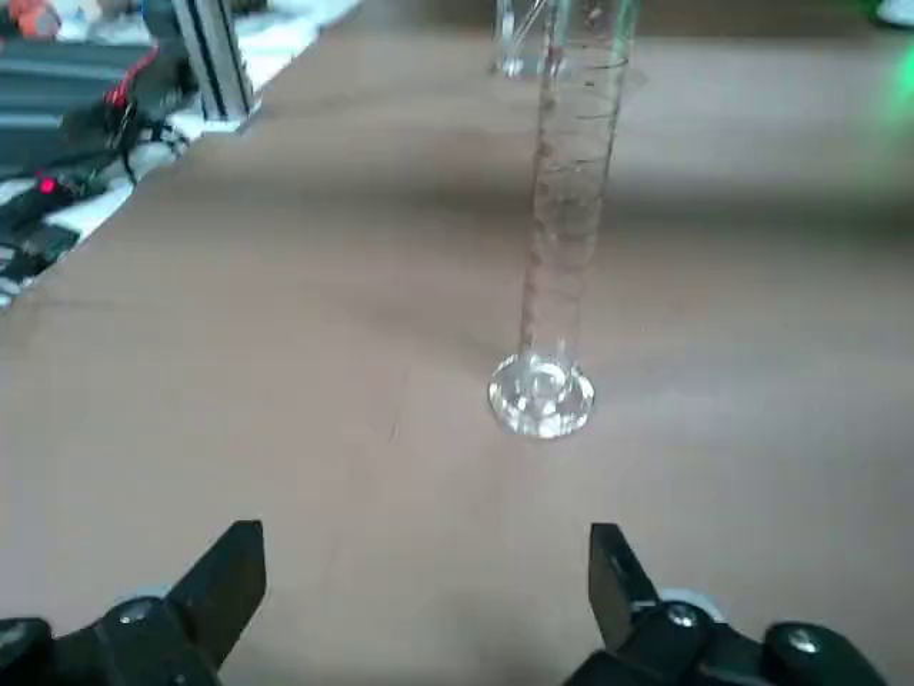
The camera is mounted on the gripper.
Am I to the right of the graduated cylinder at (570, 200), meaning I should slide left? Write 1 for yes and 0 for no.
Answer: 0
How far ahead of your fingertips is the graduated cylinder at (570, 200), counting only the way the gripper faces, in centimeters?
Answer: 8 centimeters
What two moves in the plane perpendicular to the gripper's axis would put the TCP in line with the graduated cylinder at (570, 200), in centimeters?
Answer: 5 centimeters right and 10 centimeters up
